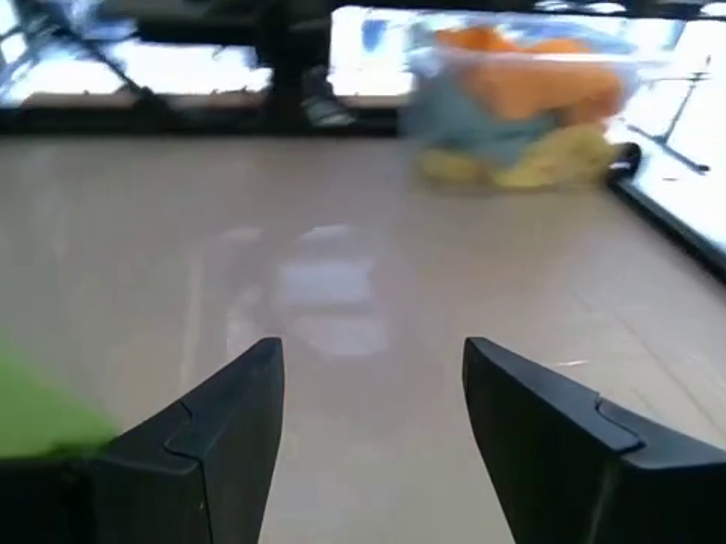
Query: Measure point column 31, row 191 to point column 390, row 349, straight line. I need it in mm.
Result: 392
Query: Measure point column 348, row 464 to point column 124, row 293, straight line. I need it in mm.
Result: 215
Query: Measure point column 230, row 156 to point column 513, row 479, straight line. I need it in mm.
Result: 542
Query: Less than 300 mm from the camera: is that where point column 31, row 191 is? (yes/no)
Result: no
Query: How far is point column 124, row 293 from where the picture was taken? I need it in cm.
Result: 36
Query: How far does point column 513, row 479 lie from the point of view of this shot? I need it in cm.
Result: 8
